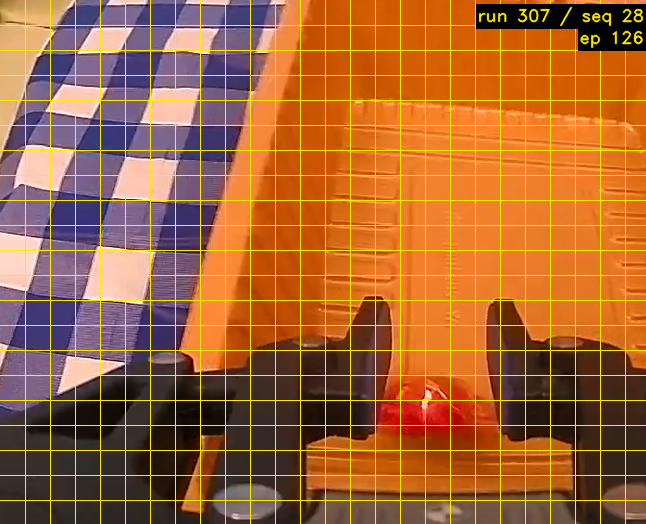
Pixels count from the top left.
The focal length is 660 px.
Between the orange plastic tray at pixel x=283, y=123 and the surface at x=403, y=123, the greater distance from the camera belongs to the surface at x=403, y=123.
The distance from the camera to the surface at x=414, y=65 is 12.6 inches.
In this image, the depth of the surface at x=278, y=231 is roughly 9.1 inches.
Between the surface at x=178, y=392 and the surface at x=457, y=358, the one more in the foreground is the surface at x=178, y=392.
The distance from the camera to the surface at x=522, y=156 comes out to 12.2 inches.
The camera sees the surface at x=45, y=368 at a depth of 9.7 inches.
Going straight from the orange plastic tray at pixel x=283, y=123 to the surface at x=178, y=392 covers 6.5 inches.
